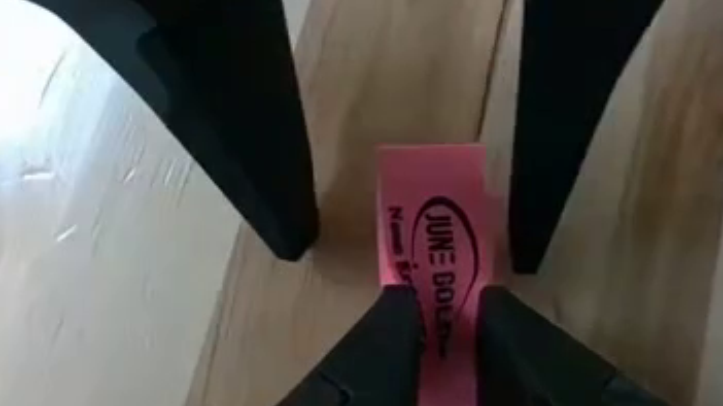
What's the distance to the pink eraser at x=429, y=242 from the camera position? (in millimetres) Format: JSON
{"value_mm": 118}
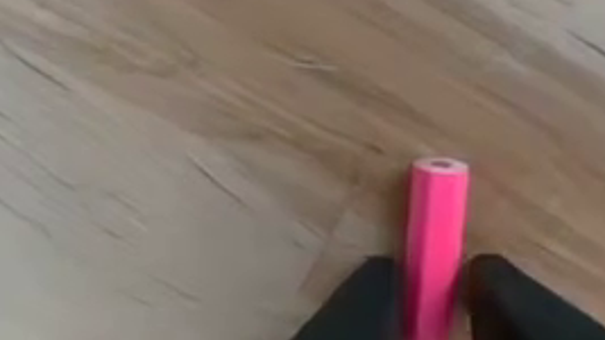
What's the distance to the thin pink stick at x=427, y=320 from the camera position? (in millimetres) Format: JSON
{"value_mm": 101}
